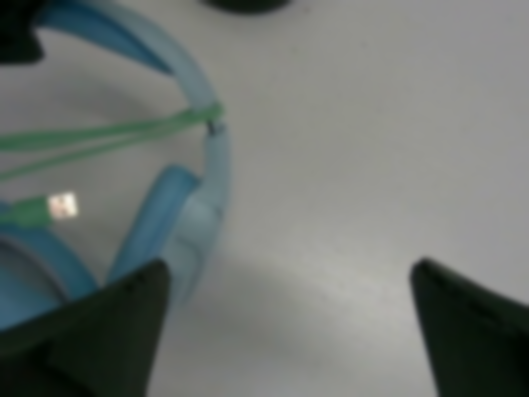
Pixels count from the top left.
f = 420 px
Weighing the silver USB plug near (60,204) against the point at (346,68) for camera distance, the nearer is the silver USB plug near (60,204).
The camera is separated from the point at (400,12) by 16.8 inches.
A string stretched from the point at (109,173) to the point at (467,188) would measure 13.6 inches.
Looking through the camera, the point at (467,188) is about 15.5 inches away.
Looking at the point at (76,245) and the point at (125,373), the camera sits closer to the point at (125,373).
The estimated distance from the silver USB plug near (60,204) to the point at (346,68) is 11.9 inches.
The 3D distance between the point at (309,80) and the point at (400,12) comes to 5.0 inches.
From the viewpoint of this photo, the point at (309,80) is 16.4 inches away.
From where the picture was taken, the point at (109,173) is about 15.8 inches away.
